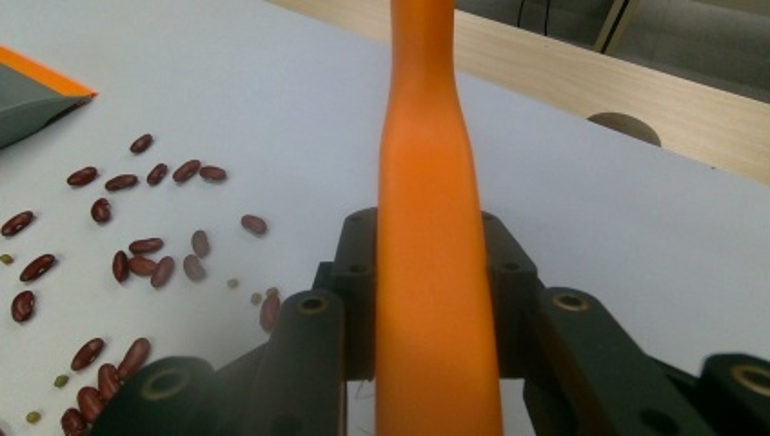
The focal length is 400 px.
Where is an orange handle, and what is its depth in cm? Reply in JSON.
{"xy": [436, 356], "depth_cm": 7.0}
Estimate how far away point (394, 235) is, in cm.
8.3
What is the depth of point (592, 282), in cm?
18.1
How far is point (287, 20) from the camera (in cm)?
31.1
